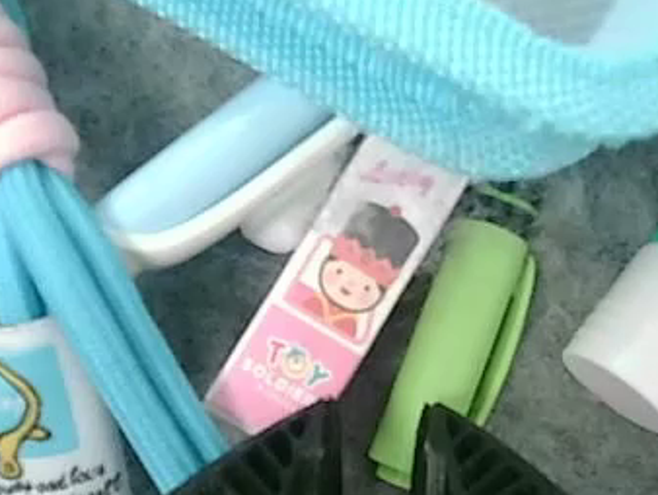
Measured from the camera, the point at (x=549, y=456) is 0.135 meters away.
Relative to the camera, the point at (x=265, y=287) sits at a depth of 0.137 meters.
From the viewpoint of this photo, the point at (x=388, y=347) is 0.137 meters away.
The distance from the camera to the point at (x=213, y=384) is 0.135 meters.
